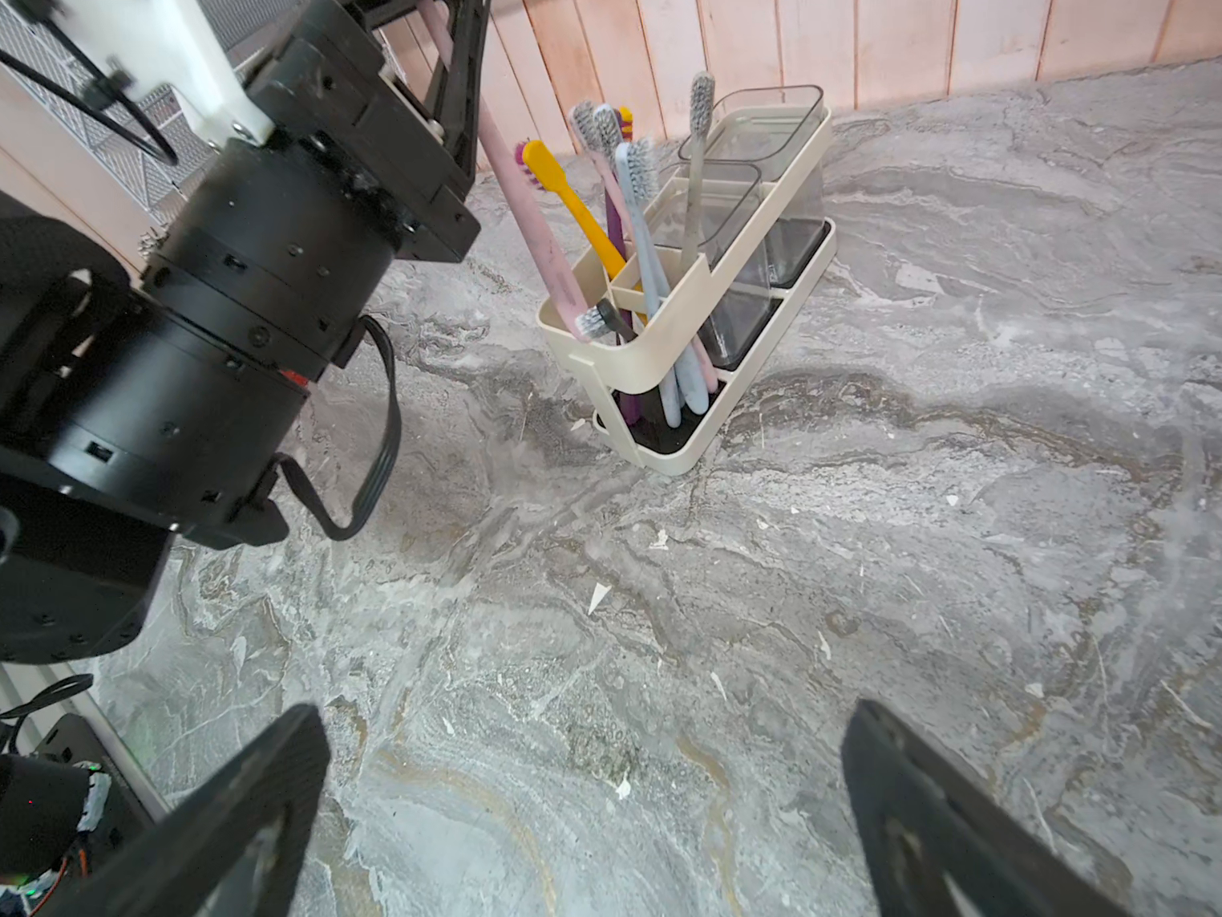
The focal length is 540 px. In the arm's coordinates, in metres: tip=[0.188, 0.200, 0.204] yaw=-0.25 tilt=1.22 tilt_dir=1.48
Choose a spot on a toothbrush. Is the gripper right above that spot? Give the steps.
Toothbrush: pixel (611, 257)
Where the gripper would land: (773, 859)
Gap right in the picture ≈ -0.017 m
Gap up in the picture ≈ 0.255 m
Picture right, in the arm's axes = (cos(yaw), sin(yaw)) = (cos(-0.25), sin(-0.25)) = (0.969, -0.247)
Picture up, in the arm's axes = (-sin(yaw), cos(yaw)) = (0.247, 0.969)
Move = gap right × picture right + gap up × picture up = -0.017 × (0.969, -0.247) + 0.255 × (0.247, 0.969) = (0.047, 0.251) m
Goal = tip + move = (0.188, 0.200) + (0.047, 0.251) = (0.235, 0.451) m
Length of the move = √(0.047² + 0.251²) = 0.255 m
Lined up (within 0.02 m)? 0.255 ≥ 0.02, so no
